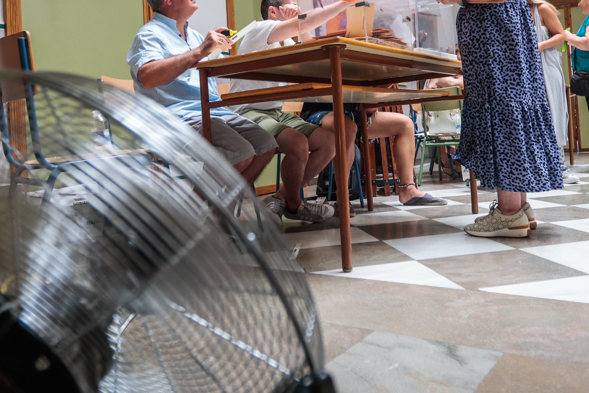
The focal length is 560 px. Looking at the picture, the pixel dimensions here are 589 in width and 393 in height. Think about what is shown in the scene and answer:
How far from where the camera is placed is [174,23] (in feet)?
7.16

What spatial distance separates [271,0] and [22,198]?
9.28 feet

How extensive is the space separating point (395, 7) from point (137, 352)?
221 cm

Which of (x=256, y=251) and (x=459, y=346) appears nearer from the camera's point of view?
(x=256, y=251)

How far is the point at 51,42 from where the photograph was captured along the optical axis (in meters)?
2.99

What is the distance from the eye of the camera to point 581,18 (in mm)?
7129

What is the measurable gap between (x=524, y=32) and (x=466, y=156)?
0.49 metres

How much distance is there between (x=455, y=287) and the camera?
1425 millimetres

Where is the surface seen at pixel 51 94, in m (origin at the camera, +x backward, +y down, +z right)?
(-0.38, -0.07, -0.17)

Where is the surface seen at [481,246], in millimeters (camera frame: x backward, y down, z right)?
(-1929, 167, 640)

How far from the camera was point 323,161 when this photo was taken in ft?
8.72

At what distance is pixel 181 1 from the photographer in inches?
84.4

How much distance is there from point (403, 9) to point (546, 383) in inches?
73.4

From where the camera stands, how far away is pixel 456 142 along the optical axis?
4.04 metres

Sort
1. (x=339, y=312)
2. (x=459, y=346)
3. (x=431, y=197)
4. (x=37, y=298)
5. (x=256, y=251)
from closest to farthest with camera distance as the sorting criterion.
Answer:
(x=256, y=251), (x=37, y=298), (x=459, y=346), (x=339, y=312), (x=431, y=197)

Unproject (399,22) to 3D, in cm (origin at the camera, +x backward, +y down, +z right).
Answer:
(-229, -73, 44)

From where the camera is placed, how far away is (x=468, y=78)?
1994 millimetres

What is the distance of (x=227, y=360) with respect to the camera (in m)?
0.39

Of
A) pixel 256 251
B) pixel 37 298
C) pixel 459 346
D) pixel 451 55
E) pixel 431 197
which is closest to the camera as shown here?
pixel 256 251

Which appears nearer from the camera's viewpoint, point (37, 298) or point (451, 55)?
point (37, 298)

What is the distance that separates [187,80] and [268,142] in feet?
1.30

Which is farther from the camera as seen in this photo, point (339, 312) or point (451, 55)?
point (451, 55)

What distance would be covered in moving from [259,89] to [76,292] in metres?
1.90
